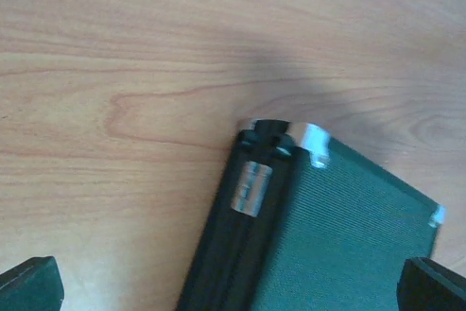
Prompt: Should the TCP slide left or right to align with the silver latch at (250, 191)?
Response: right

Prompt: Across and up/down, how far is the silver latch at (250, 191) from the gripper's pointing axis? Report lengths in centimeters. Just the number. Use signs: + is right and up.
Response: (1.3, -4.6)

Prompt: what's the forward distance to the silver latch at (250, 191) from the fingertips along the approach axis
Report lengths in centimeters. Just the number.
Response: 11.8

